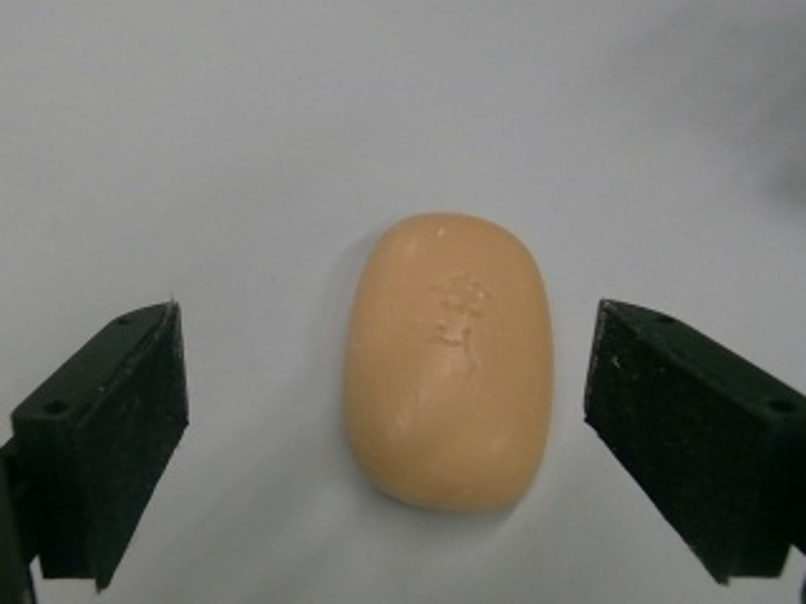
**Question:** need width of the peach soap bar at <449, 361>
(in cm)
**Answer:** 5.7 cm.

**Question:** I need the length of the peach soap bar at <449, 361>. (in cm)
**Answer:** 8.6 cm.

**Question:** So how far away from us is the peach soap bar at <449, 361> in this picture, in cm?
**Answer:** 14.1 cm.

